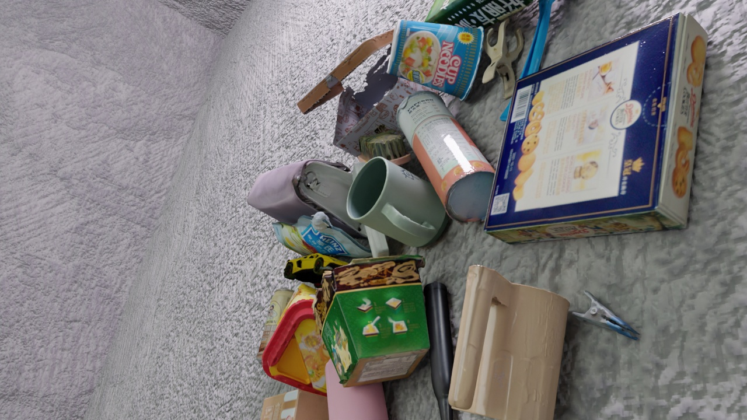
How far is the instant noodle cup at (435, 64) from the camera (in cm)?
70.5
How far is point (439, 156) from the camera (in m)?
0.62
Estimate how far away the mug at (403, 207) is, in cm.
64.1
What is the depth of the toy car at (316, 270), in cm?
80.1
